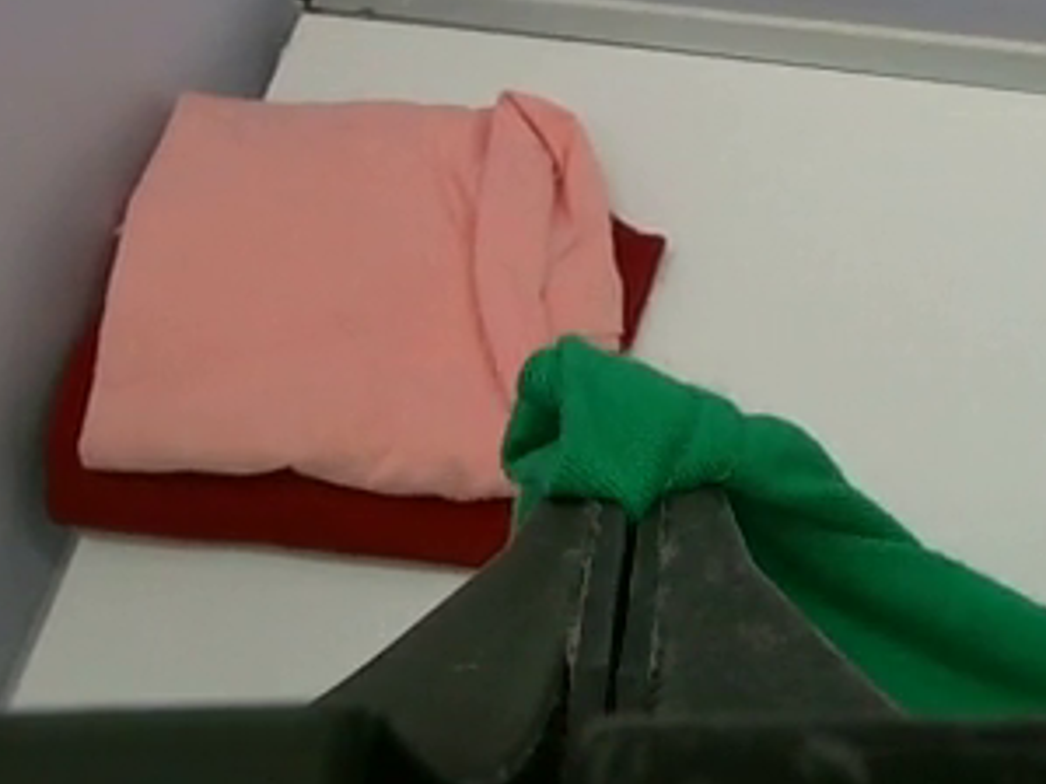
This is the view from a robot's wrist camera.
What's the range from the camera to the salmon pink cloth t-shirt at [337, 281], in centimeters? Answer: About 63.2 cm
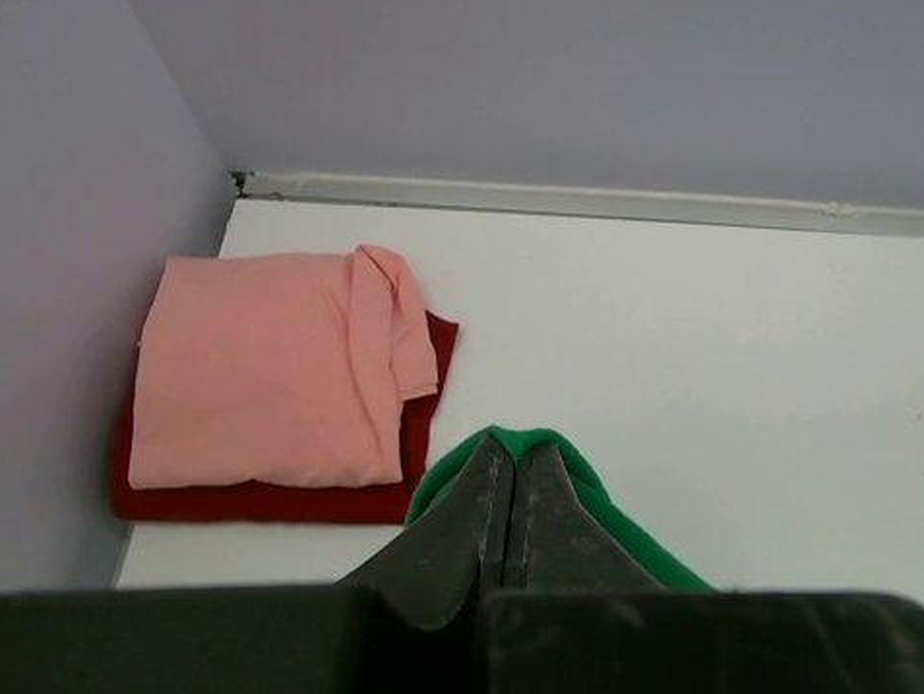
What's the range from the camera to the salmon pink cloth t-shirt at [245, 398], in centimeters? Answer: About 59.5 cm
